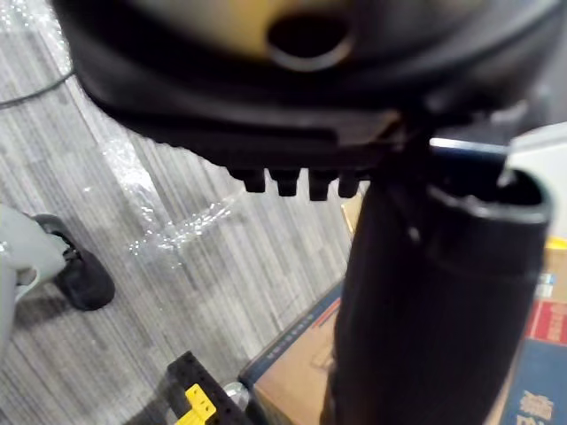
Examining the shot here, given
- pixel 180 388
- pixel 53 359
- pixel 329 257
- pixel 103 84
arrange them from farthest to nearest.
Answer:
pixel 329 257, pixel 180 388, pixel 53 359, pixel 103 84

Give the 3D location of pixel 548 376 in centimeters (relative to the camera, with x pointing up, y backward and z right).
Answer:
(-24.3, -43.2, 42.3)

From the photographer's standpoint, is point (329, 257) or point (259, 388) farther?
point (329, 257)

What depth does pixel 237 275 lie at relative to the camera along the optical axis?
0.697 metres

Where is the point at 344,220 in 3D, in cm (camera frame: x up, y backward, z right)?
(3.5, -97.1, 18.2)

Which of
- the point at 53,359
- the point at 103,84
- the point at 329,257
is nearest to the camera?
the point at 103,84

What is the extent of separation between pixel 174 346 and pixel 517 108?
0.699m

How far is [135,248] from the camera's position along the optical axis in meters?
0.551

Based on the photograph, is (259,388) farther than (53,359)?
Yes

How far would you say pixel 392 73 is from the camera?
0.045 m

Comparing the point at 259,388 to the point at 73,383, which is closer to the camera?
the point at 73,383

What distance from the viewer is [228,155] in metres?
0.067

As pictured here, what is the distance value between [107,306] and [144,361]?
0.476 feet

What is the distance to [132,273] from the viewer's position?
0.548 m

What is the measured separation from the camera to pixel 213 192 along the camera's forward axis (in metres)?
0.654

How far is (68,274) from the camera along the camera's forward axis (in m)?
0.467

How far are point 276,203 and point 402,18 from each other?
0.742m

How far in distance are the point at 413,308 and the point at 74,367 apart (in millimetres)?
665

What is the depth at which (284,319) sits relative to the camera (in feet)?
2.616

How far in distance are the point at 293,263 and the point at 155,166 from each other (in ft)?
1.495

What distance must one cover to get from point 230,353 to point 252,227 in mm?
330

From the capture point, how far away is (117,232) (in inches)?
20.87

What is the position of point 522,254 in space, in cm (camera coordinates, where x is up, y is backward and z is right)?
(-0.4, -4.2, 3.6)
